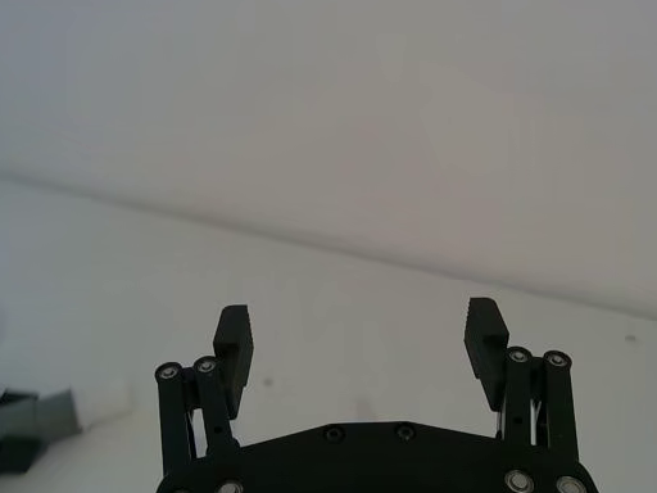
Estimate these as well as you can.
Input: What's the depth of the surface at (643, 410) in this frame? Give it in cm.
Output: 31.8 cm
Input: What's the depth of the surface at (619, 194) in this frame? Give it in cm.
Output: 36.6 cm
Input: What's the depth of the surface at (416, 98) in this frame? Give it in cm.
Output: 37.5 cm
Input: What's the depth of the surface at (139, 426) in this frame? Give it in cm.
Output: 28.6 cm
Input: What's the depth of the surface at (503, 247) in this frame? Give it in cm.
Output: 41.3 cm
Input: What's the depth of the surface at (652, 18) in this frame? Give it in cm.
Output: 31.2 cm
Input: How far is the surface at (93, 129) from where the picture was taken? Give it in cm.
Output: 48.4 cm
